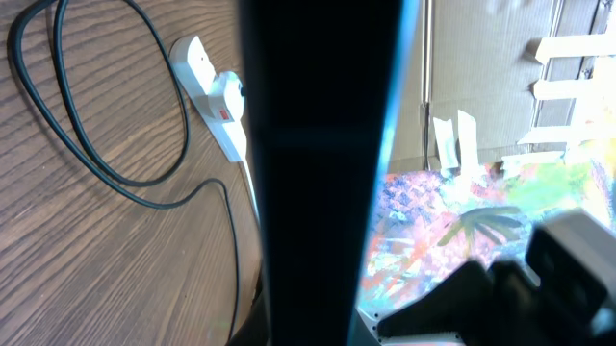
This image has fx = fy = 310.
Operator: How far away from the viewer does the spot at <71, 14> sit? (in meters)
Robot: 0.234 m.
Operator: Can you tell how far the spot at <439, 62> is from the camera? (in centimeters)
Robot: 83.3 cm.
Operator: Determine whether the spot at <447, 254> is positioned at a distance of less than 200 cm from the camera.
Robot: Yes.
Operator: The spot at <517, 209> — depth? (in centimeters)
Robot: 108.2 cm.
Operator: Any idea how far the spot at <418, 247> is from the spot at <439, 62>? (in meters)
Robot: 0.680 m.
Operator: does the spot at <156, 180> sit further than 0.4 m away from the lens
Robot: No.
